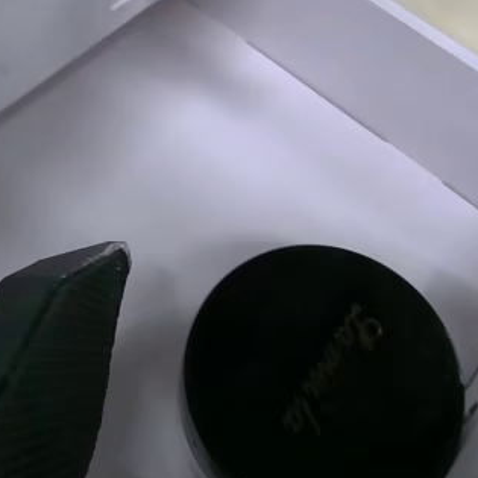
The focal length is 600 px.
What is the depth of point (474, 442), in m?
0.089
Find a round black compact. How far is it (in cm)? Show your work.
Position in the image: (323, 392)
Endpoints: (184, 389), (462, 389)
Span in pixels = 462 - 184 = 278 px
Physical span ≈ 4.1 cm
Distance = focal length × physical span / span in pixels = 600 × 4.1 / 278 = 8.8 cm
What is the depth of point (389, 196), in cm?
16.4
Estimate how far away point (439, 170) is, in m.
0.168
